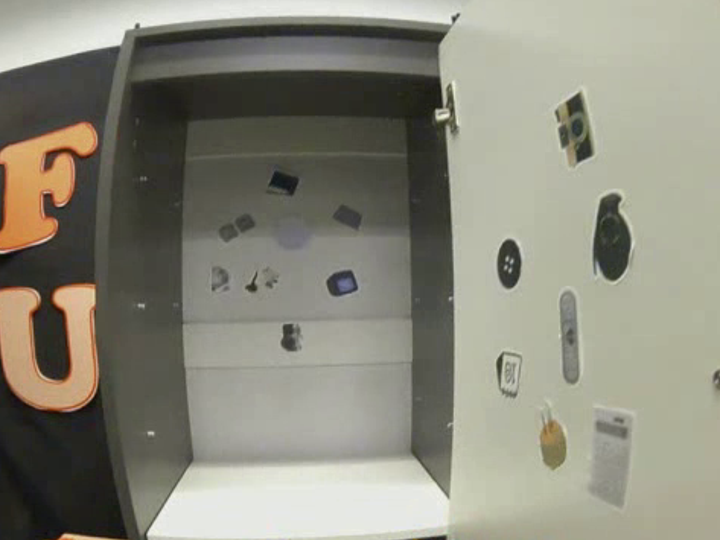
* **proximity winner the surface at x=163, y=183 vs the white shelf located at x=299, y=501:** The white shelf located at x=299, y=501.
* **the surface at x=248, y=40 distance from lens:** 49.5 cm.
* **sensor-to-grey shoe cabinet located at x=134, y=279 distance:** 48.3 cm.
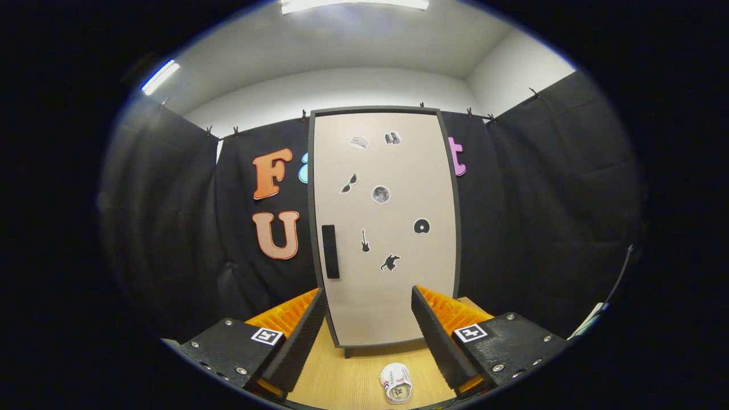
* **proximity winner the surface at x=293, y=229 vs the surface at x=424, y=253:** The surface at x=424, y=253.
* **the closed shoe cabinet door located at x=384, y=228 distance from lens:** 42.2 cm.
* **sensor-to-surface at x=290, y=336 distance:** 7.3 cm.
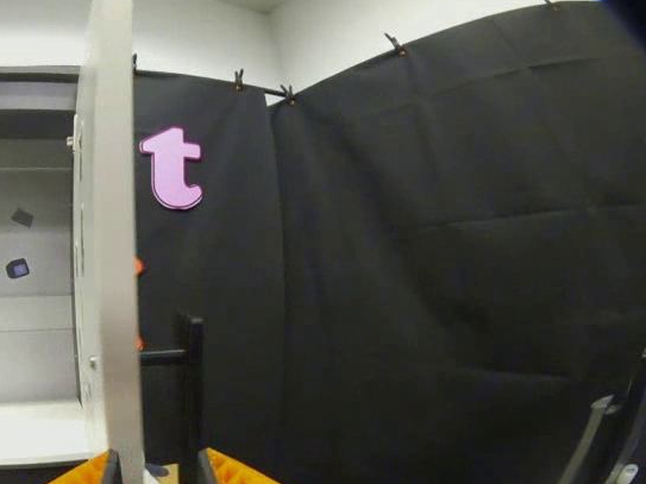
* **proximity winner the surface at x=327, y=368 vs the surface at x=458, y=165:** The surface at x=458, y=165.
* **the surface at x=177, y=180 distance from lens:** 109.9 cm.
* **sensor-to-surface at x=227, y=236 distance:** 117.3 cm.
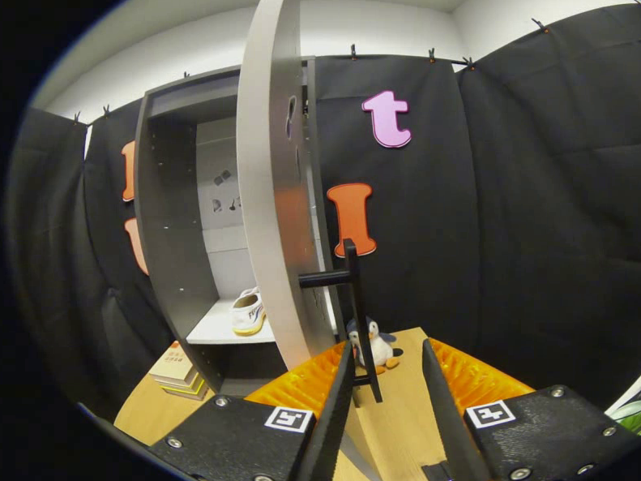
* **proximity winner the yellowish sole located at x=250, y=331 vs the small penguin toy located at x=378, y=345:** The yellowish sole.
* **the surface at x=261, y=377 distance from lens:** 62.1 cm.
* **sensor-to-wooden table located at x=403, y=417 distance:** 49.5 cm.
